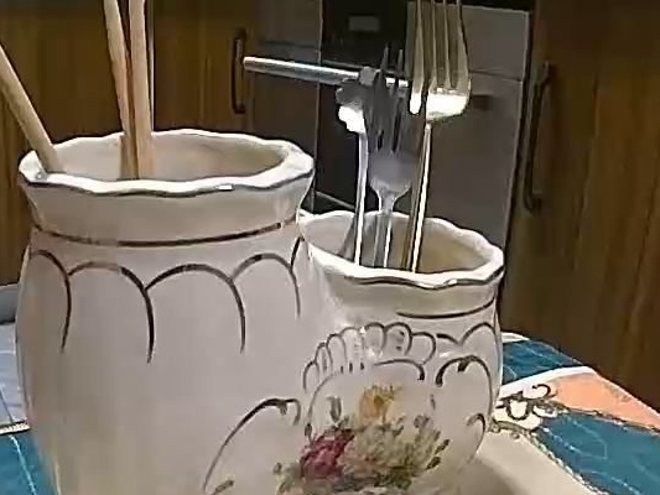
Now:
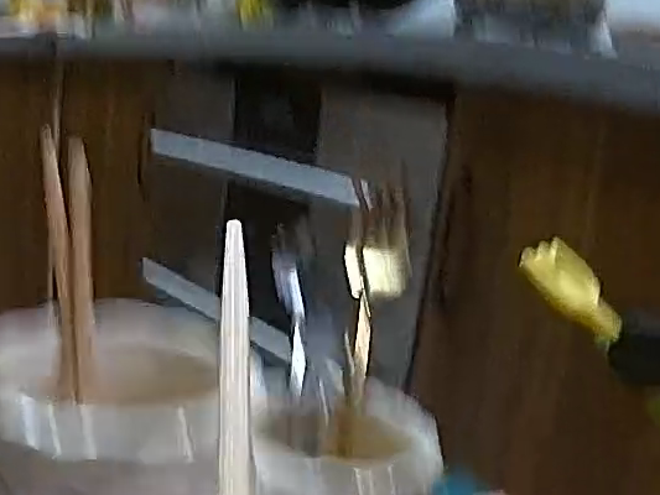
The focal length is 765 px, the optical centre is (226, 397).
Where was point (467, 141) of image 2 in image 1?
[550, 36]
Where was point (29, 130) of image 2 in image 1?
hidden
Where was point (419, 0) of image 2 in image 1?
out of view
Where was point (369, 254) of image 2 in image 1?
[431, 91]
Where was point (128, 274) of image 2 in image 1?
hidden
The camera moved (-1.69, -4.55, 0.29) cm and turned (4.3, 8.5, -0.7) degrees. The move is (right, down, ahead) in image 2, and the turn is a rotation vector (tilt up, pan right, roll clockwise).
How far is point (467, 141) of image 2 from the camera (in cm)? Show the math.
Match in image 1: (550, 36)
Lens distortion: too large to triangulate
Depth ≈ 69.6 cm
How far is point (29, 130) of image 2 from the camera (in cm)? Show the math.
Match in image 1: hidden, so can't triangulate
Depth ≈ 151.0 cm
